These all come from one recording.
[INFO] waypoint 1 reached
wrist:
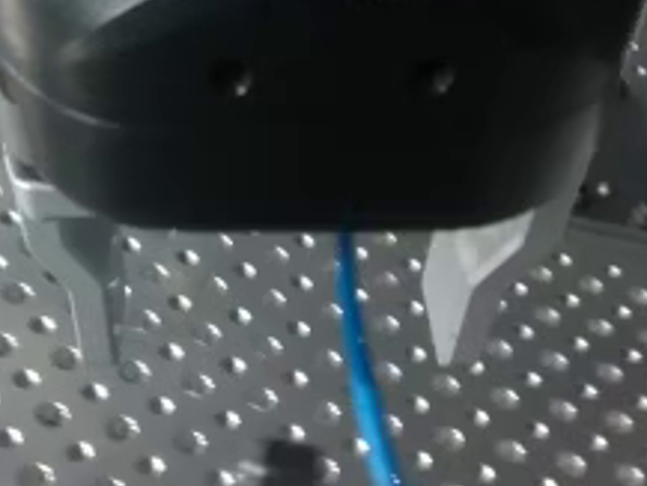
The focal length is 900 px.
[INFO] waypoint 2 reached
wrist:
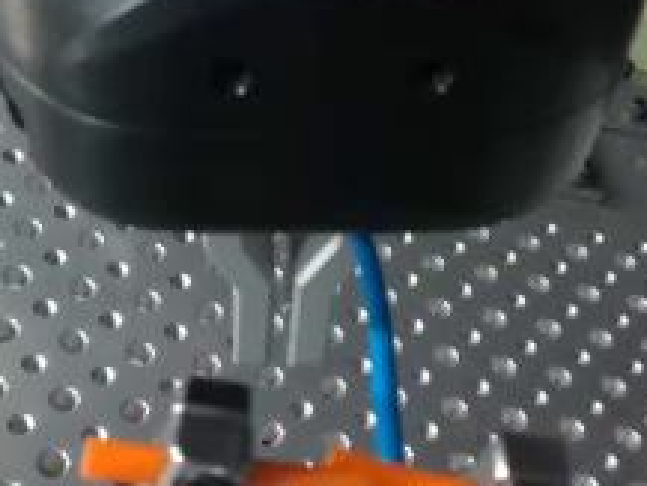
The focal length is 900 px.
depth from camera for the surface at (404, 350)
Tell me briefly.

I'd estimate 29.6 cm.

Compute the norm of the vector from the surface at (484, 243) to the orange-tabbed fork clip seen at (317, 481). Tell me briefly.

It's about 28.0 cm.

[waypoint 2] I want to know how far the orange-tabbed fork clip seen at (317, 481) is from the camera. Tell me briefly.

I'd say 6.9 cm.

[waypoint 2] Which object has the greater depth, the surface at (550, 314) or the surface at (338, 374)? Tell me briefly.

That's the surface at (550, 314).

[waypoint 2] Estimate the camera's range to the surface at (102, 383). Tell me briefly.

Approximately 25.5 cm.

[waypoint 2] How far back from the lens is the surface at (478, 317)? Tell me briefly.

31.7 cm from the camera.

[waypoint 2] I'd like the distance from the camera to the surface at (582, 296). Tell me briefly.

It's roughly 34.4 cm from the lens.

